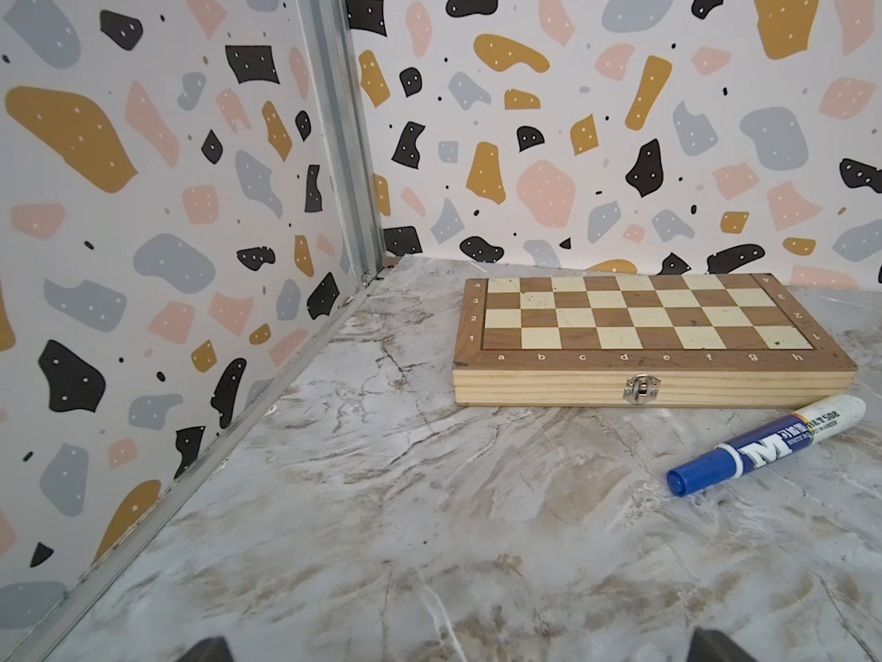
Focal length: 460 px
How much reach is still needed along the approach axis to get level with the marker seen at (x=815, y=422)? In centimetres, please. 15.5
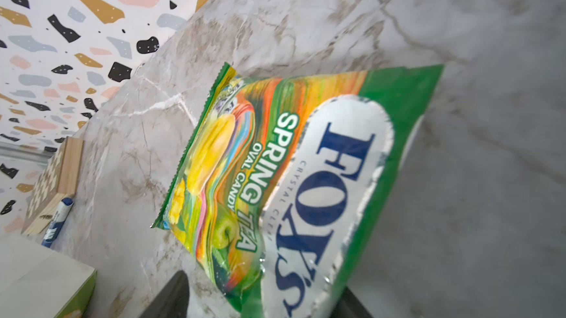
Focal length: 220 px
How much reach is still needed along the approach axis to get level with the green packet seen at (x=290, y=164)? In centimetres, please. 2.4
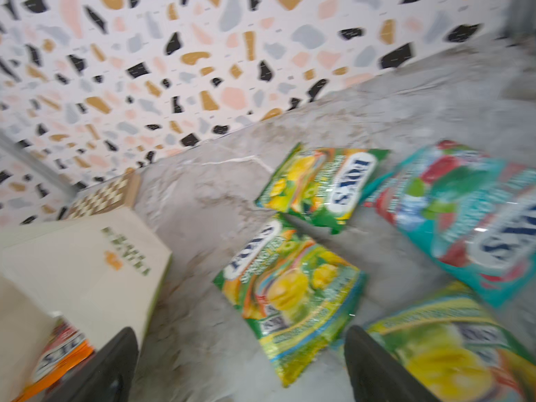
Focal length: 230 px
How much reach is still needed along the approach axis to get level with the green packet seen at (x=316, y=183)? In centimetres, please. 22.9
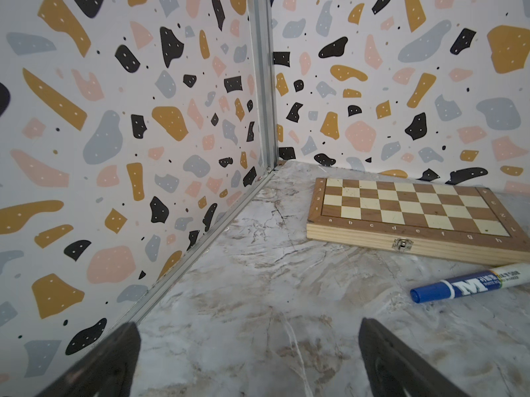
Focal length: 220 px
How much reach is still needed along the approach axis to get level with the wooden chessboard seen at (x=441, y=221)? In centimetres, please. 18.3
